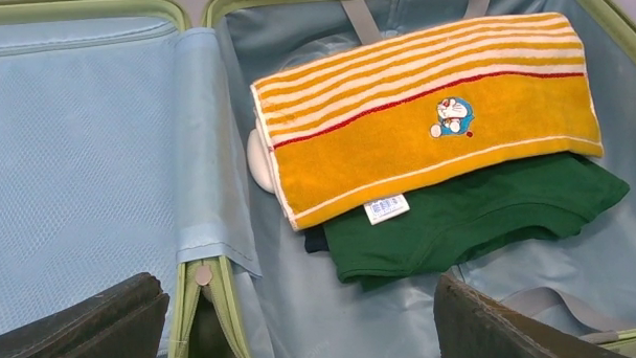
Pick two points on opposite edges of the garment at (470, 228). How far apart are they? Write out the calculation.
True size ~ 7.2 cm
Opposite edges: (456, 178), (478, 257)
Size in pixels = sqrt((478 - 456)**2 + (257 - 178)**2) = 82 px
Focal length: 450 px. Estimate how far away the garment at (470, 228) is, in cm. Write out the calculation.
Distance = focal length * true size / size in pixels = 450 * 7.2 / 82 = 39.5 cm
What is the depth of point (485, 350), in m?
0.102
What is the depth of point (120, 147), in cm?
37.8
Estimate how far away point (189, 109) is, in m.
0.363
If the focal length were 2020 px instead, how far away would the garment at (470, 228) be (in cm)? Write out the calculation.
Distance = focal length * true size / size in pixels = 2020 * 7.2 / 82 = 177.4 cm
